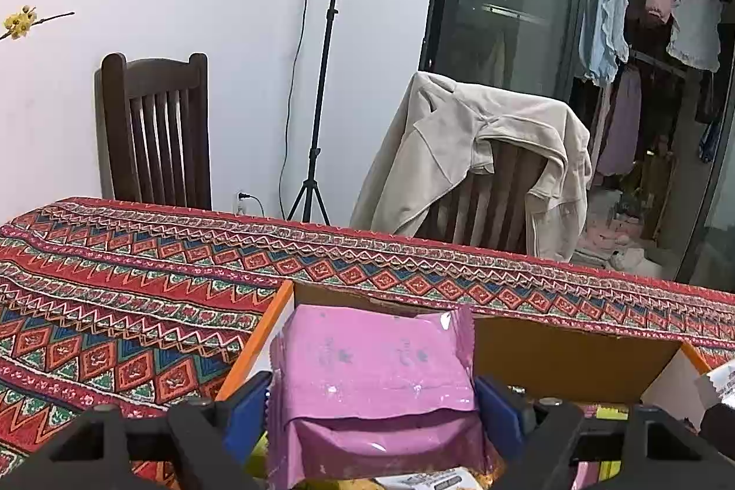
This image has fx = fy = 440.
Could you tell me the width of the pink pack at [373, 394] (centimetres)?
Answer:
~6.4 centimetres.
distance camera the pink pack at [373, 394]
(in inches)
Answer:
~5.1 inches.
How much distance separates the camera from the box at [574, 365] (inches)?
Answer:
~12.1 inches.
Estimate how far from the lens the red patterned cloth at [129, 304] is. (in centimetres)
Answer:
~35.3 centimetres.
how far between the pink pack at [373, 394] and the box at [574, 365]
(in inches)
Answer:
~9.3 inches.
